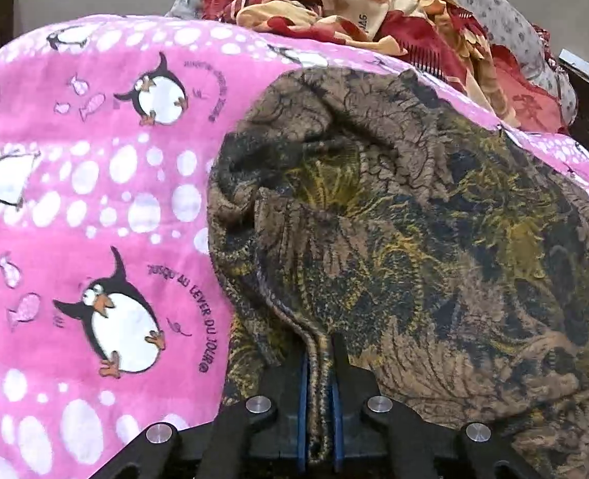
Looking at the pink sheet at column 59, row 249 and the garment at column 448, row 260, what sits nearer the lens is the pink sheet.
The distance between the lens and the point at column 239, row 257 is 126 millimeters.
Along the camera's viewing axis, the point at column 152, row 273 is 136 millimeters out.
The additional distance from the camera to the point at column 463, row 226, beyond the point at column 353, row 386, is 91 millimeters.
